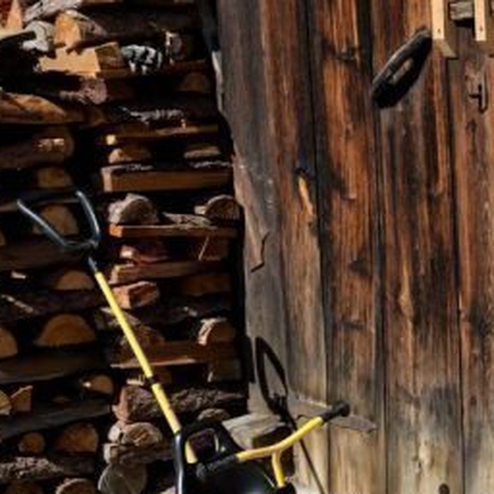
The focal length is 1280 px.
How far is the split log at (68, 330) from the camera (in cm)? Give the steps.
Edge pixels: (33, 341), (96, 334)
Real size ≈ 24.4 cm
Size in the image = sqrt((96 - 33)^2 + (341 - 334)^2) = 63 px
Distance from the camera = focal length * real size / size in the image = 1280 * 24.4 / 63 = 495.7 cm
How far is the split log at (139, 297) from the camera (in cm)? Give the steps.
Edge pixels: (116, 299), (160, 290)
Real size ≈ 17.3 cm
Size in the image = sqrt((160 - 116)^2 + (299 - 290)^2) = 45 px
Distance from the camera = focal length * real size / size in the image = 1280 * 17.3 / 45 = 492.1 cm
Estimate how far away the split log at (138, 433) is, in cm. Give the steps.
Edge pixels: (107, 434), (163, 436)
Real size ≈ 22.3 cm
Size in the image = sqrt((163 - 107)^2 + (436 - 434)^2) = 56 px
Distance from the camera = focal length * real size / size in the image = 1280 * 22.3 / 56 = 509.7 cm
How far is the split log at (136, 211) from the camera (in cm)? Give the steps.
Edge pixels: (107, 209), (157, 209)
Real size ≈ 19.2 cm
Size in the image = 157 - 107 = 50 px
Distance from the camera = focal length * real size / size in the image = 1280 * 19.2 / 50 = 491.5 cm
